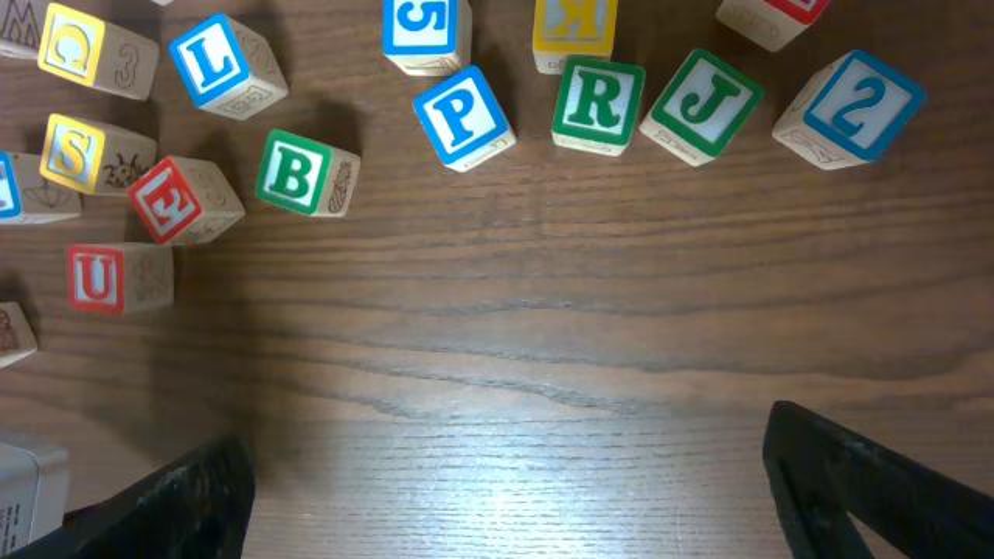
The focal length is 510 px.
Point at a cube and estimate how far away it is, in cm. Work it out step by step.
Location: (705, 106)
Edges: (668, 86), (735, 134)
Apparent span = sqrt((735 - 668)^2 + (134 - 86)^2) = 82 px
Real span ≈ 3.0 cm
Distance from the camera = focal length * real span / apparent span = 510 * 3.0 / 82 = 18.7 cm
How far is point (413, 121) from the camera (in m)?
0.231
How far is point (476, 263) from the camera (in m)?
0.234
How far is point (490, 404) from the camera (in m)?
0.240
